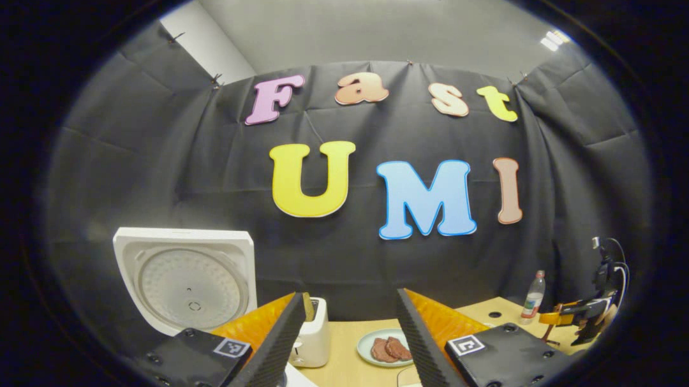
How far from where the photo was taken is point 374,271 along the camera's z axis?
68.7cm

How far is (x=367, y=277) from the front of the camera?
0.684 metres

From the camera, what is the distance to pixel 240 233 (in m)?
0.320

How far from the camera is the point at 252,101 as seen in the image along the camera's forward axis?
91.9 centimetres

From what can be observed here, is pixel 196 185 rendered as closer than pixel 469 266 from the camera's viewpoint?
No

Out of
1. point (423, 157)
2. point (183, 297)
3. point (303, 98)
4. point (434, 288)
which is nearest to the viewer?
point (183, 297)

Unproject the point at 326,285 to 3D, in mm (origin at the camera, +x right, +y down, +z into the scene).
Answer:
(-69, 391, 688)

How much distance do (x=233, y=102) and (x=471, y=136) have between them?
123.4cm

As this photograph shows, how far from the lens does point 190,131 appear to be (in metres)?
0.800

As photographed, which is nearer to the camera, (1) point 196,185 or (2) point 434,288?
(2) point 434,288

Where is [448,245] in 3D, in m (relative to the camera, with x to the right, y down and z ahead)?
(0.395, 0.218, 0.681)

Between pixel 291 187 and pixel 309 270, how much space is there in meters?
0.368

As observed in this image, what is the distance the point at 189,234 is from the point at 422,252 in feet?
2.335

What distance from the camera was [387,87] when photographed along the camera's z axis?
86.9 cm

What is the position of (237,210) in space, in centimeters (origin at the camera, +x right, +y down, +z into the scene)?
(-44.8, 7.3, 76.5)

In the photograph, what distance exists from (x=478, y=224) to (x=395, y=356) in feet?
2.041

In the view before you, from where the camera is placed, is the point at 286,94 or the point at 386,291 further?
the point at 286,94

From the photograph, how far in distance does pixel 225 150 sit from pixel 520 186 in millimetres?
1396

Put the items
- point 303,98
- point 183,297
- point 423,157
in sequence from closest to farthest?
point 183,297, point 423,157, point 303,98

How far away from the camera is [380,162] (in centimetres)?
77.7

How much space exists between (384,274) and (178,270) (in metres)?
0.650

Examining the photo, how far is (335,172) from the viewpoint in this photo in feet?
2.560

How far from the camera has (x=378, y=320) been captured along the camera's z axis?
0.645 meters
